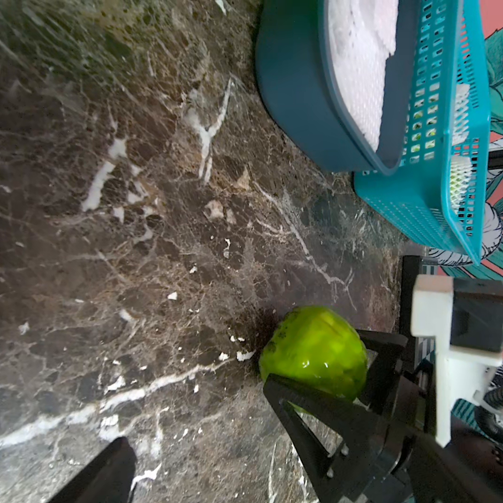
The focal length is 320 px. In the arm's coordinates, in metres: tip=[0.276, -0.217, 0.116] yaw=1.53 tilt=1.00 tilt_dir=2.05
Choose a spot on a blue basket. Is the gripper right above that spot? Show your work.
Blue basket: pixel (410, 194)
Where the gripper would land: (105, 378)
Gap right in the picture ~ 0.262 m
Gap up in the picture ~ 0.116 m
Picture right, in the arm's axes = (cos(yaw), sin(yaw)) = (cos(1.53), sin(1.53)) = (0.041, 0.999)
Picture up, in the arm's axes = (-sin(yaw), cos(yaw)) = (-0.999, 0.041)
Move = gap right * picture right + gap up * picture up = 0.262 * (0.041, 0.999) + 0.116 * (-0.999, 0.041) = (-0.105, 0.266) m
Target = tip + move = (0.276, -0.217) + (-0.105, 0.266) = (0.171, 0.049) m
Distance to move = sqrt((-0.105)**2 + 0.266**2) = 0.286 m
Lined up (within 0.02 m)? 0.286 >= 0.02, so no
